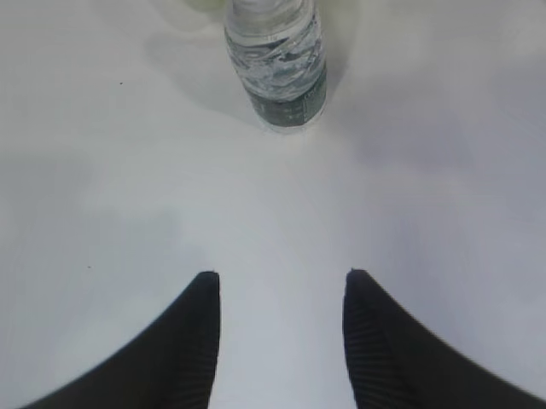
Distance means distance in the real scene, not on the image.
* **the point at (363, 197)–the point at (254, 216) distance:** 88 millimeters
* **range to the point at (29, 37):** 400 millimeters
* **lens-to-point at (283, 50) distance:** 224 millimeters
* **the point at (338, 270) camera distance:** 322 millimeters
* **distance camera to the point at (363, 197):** 329 millimeters
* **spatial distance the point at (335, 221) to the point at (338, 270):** 37 millimeters
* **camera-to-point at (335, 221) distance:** 329 millimeters
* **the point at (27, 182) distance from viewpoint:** 373 millimeters
